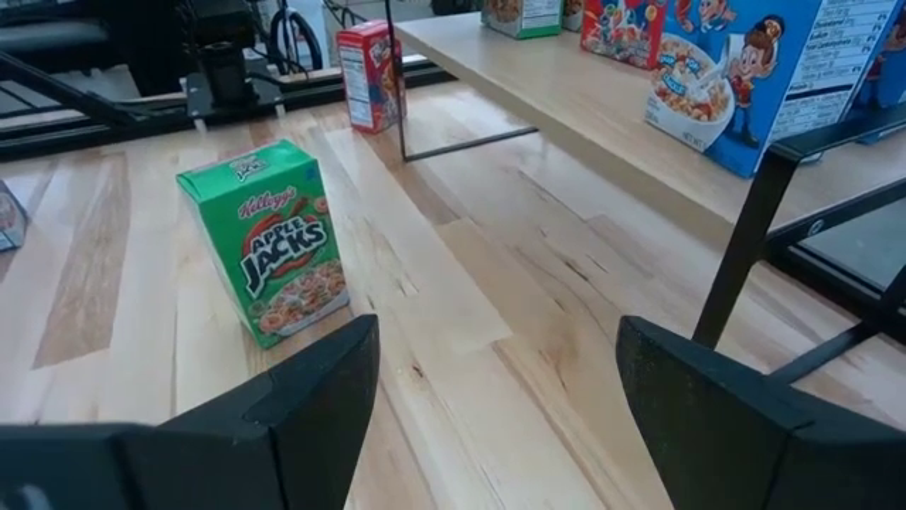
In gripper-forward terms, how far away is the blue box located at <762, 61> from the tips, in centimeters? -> About 9.3 centimeters
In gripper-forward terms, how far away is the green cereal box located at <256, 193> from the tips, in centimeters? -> About 16.2 centimeters
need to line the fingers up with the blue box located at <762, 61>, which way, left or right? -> Right
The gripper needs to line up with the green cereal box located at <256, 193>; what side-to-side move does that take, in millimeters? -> Left by 127 millimeters
